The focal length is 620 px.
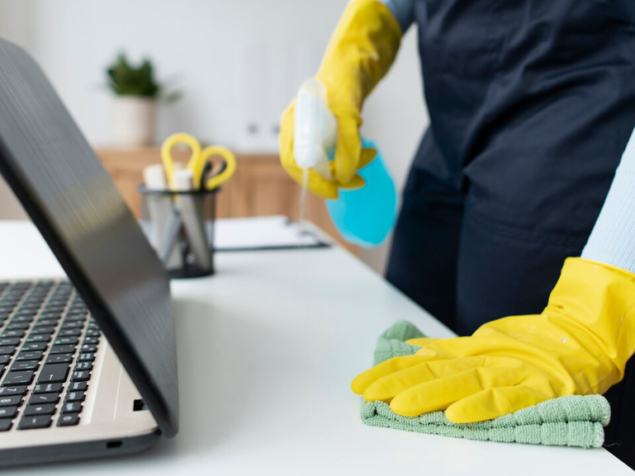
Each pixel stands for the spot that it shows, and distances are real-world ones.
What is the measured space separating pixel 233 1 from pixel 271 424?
298cm

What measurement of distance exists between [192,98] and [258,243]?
2086mm

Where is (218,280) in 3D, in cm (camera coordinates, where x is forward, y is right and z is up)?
(97, -16, -7)

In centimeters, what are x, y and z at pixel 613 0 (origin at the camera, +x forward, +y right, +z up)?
(73, 35, 28)

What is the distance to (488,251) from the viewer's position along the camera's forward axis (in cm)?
82

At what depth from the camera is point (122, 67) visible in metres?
2.77

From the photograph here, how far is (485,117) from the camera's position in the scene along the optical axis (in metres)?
0.84

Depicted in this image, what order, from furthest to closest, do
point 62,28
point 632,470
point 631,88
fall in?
point 62,28
point 631,88
point 632,470

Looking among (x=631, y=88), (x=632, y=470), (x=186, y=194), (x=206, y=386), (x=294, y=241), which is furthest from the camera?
(x=294, y=241)

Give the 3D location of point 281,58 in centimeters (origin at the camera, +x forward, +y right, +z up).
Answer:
(300, -18, 87)

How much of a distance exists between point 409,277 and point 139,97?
6.73 feet

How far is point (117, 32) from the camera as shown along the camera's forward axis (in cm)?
301

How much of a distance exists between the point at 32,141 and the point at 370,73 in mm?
669

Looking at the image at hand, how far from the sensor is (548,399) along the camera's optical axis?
0.48m

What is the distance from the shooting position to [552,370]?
0.52m

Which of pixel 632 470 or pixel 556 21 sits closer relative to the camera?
pixel 632 470

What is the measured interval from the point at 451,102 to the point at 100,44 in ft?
8.23

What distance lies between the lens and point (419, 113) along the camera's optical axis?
3411 mm

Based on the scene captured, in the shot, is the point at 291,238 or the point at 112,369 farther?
the point at 291,238

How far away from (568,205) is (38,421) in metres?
0.60

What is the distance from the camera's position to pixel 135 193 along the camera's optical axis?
2.66 meters

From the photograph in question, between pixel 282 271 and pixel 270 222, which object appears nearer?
pixel 282 271

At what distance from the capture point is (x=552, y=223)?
74 cm
